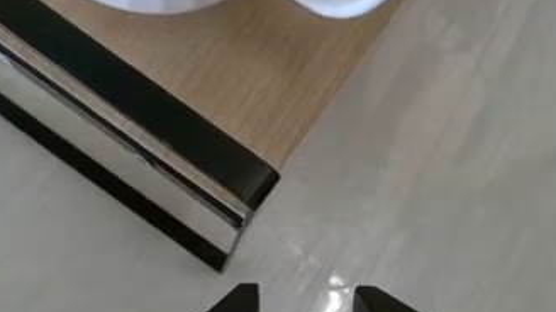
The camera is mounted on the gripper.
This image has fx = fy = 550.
> What's the distance from my viewpoint to pixel (158, 200)?
[1] 147 mm [2] 312 mm
[2] 312 mm
> Tell me how far it is between pixel (158, 200) and pixel (207, 150).
[1] 178 mm [2] 282 mm
[1] 178 mm
> Which has more distance from the camera: pixel (187, 124) or pixel (472, 139)?
[1] pixel (472, 139) [2] pixel (187, 124)
[1] pixel (472, 139)
> Pixel (102, 182) and pixel (187, 124): distance?
[1] 399 mm [2] 270 mm [3] 589 mm [4] 183 mm
[4] 183 mm
> Tell me which of pixel (207, 150) and pixel (102, 182) is more distant from the lens.
[1] pixel (102, 182) [2] pixel (207, 150)
[1] pixel (102, 182)
> What depth does the camera see pixel (550, 204) at?
[1] 602 mm [2] 201 mm [3] 348 mm
[3] 348 mm
> distance from camera to pixel (477, 233)?
[1] 335 mm [2] 167 mm [3] 675 mm [4] 1358 mm
[1] 335 mm
